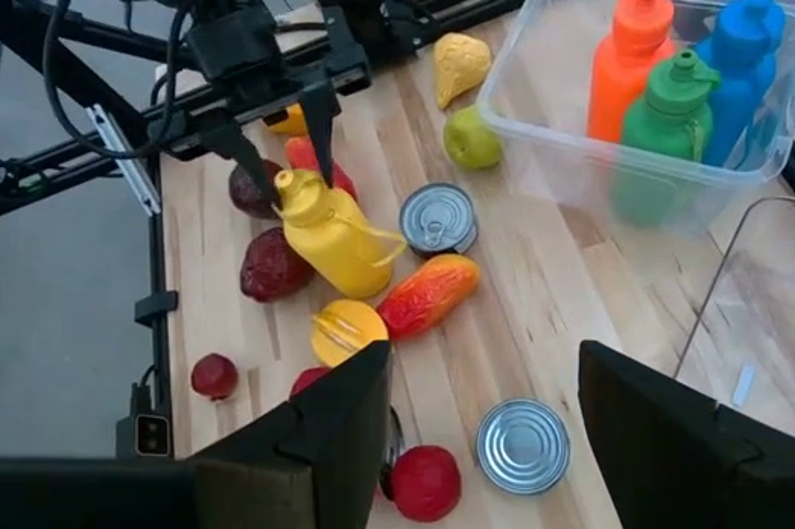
Work out how far the gripper fingertips are from the cap. Report lengths in mm. Digits only. 335
